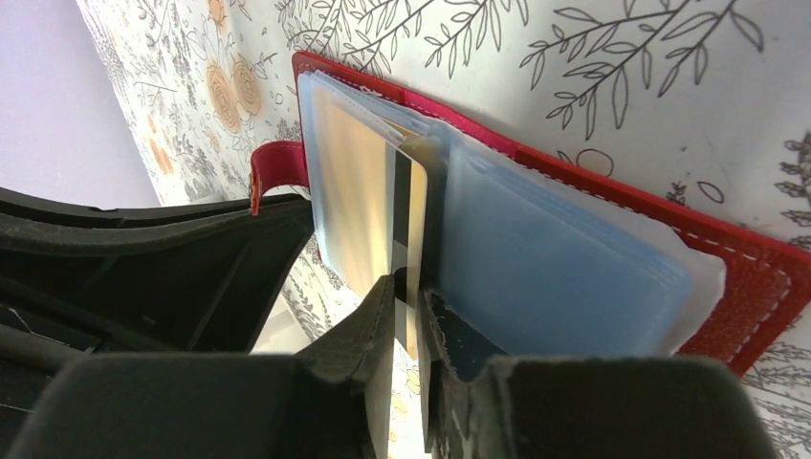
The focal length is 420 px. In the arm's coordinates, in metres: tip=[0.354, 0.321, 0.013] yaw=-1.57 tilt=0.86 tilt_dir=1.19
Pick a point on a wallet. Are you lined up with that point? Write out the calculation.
Wallet: at (767, 282)
Spot straight below the gripper: (425, 273)
Gap right in the picture ~ 0.087 m
Gap up in the picture ~ 0.050 m (measured in the arm's xy plane; from this camera angle, the point appears below the landing spot)
Picture right, in the arm's axes = (cos(yaw), sin(yaw)) = (cos(-1.57), sin(-1.57)) = (0.001, -1.000)
Picture up, in the arm's axes = (-sin(yaw), cos(yaw)) = (1.000, 0.001)
Move = gap right * picture right + gap up * picture up = 0.087 * (0.001, -1.000) + 0.050 * (1.000, 0.001) = (0.050, -0.087) m
Goal = tip + move = (0.354, 0.321) + (0.050, -0.087) = (0.404, 0.234) m
Length of the move = sqrt(0.050**2 + (-0.087)**2) = 0.100 m
Lined up (within 0.02 m)? 0.100 >= 0.02, so no
